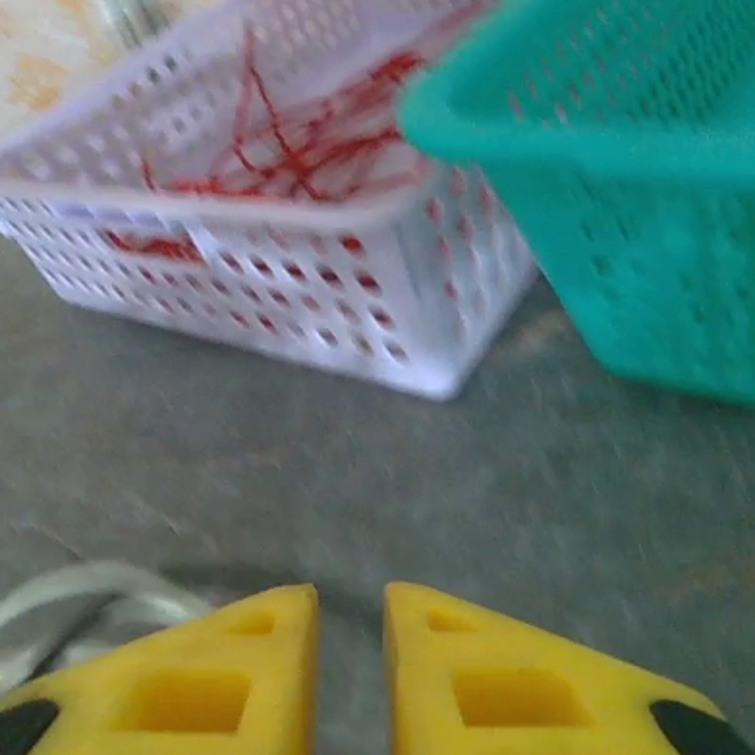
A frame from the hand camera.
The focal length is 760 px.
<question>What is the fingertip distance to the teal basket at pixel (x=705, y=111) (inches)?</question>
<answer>The gap is 11.2 in.</answer>
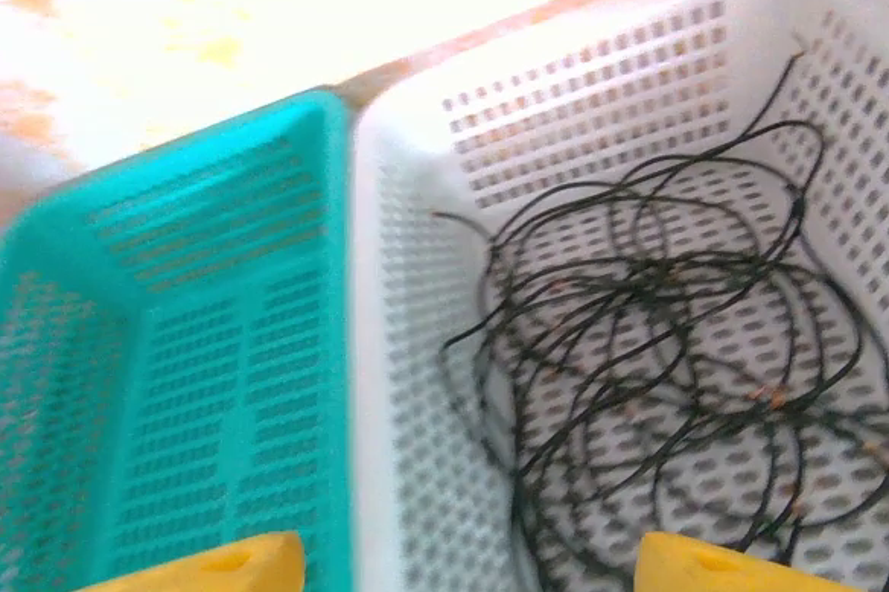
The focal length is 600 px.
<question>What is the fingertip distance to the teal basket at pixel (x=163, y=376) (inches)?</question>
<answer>The gap is 16.0 in.</answer>
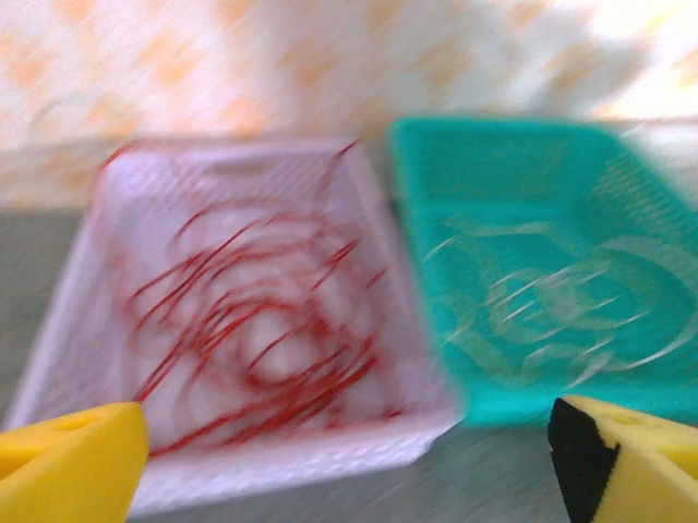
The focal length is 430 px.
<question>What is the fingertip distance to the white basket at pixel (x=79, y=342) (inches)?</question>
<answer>The gap is 11.3 in.</answer>
